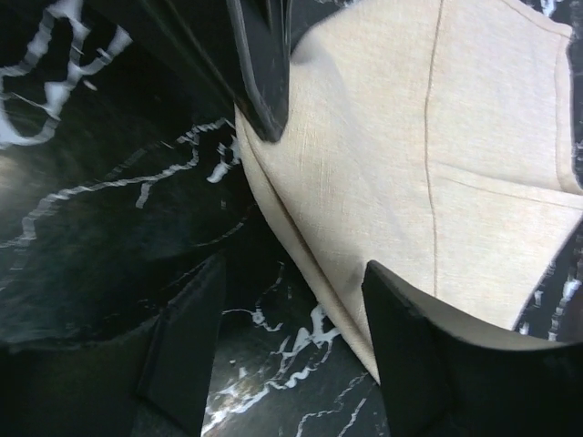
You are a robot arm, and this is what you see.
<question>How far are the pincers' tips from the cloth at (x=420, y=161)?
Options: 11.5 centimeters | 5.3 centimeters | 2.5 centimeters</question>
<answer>11.5 centimeters</answer>
